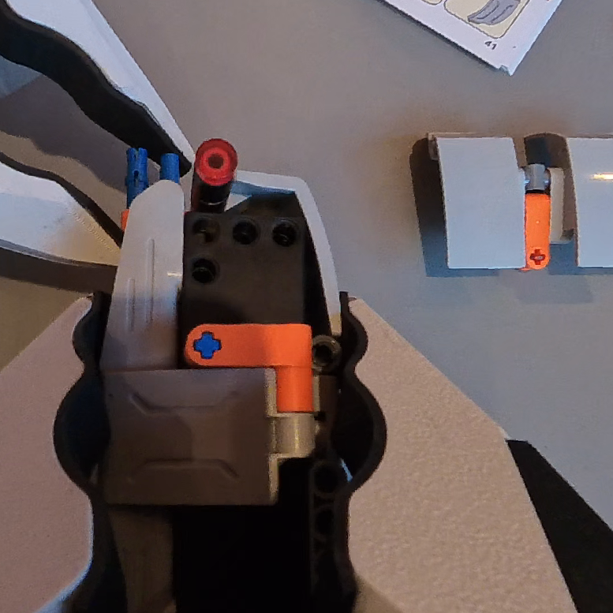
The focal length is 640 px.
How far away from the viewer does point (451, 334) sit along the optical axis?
203 millimetres

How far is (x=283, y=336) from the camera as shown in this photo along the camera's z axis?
0.116 m

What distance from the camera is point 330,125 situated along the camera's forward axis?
0.731ft

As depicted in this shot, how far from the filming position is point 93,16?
5.66 inches

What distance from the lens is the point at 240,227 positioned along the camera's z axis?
0.426 feet

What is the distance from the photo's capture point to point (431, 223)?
21.6 centimetres

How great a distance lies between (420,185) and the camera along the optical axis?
22.0cm

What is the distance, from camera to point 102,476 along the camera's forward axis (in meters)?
0.108

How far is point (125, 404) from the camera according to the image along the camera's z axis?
0.111 meters
